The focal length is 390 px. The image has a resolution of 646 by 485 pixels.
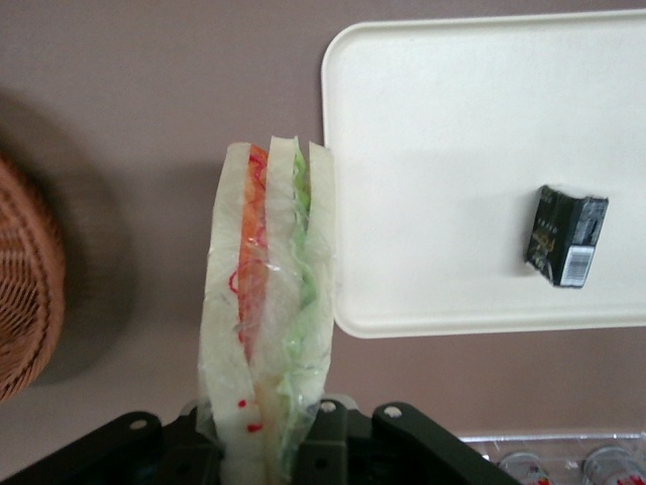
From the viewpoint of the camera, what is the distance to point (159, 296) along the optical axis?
0.372m

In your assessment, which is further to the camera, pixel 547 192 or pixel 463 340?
pixel 463 340

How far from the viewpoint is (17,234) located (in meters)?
0.340

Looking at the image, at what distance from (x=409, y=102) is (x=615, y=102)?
16.7cm

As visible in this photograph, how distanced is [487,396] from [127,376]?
374mm

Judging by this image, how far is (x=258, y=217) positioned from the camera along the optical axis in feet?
0.394

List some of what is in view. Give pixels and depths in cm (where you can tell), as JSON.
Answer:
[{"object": "clear-wrapped sandwich", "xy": [267, 303]}, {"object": "tray", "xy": [424, 111], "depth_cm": 31.8}, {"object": "basket", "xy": [25, 293], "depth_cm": 35.2}]

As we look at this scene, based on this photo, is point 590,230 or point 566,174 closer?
point 590,230

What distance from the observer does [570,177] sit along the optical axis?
33.6cm

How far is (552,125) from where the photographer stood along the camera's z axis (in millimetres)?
322

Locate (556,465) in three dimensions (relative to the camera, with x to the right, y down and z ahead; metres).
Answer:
(0.256, 0.241, 0.432)

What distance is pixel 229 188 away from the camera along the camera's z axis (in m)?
0.125

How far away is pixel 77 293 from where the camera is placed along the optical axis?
1.215 feet

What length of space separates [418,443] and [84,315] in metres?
0.381

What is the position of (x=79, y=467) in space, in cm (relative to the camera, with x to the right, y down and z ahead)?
(-5.6, 5.0, 8.8)

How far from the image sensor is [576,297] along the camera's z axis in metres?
0.372

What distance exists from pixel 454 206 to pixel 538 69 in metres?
0.124

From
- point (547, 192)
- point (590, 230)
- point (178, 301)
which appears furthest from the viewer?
point (178, 301)
